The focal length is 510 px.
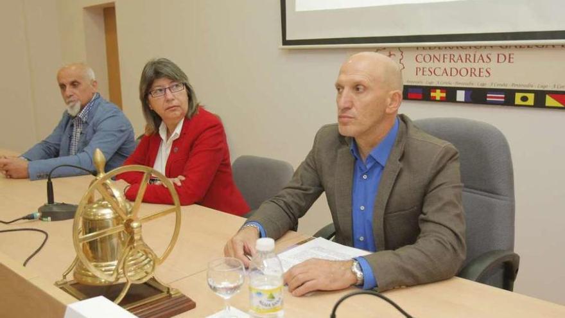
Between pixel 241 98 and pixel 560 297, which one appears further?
pixel 241 98

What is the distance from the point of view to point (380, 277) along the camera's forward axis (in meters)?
1.30

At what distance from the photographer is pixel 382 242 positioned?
1671mm

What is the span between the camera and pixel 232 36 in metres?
3.79

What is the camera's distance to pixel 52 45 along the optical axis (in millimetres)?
5734

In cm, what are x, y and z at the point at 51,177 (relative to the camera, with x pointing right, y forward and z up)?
(-125, 274, -10)

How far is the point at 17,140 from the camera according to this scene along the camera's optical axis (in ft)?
18.6

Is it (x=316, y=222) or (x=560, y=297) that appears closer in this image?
(x=560, y=297)

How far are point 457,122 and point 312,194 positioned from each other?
57 cm

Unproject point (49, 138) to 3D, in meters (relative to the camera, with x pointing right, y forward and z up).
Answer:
(-1.52, 3.31, 0.13)

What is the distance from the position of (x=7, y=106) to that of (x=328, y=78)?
13.2 feet

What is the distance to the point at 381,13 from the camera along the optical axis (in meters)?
2.84

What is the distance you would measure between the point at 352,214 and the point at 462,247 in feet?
1.34

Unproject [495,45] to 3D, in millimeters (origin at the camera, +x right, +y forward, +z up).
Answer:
(1027, 2449, 545)

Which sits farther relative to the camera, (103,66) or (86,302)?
(103,66)

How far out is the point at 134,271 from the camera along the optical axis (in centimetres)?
122

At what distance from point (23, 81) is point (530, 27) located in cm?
518

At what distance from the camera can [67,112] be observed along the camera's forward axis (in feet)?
10.5

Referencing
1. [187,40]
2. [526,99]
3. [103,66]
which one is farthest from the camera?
[103,66]

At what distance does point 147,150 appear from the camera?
259 centimetres

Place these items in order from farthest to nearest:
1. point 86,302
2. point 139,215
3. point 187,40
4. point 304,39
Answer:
point 187,40 > point 304,39 > point 139,215 > point 86,302

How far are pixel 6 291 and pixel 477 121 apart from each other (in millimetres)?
1455

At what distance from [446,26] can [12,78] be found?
15.7 feet
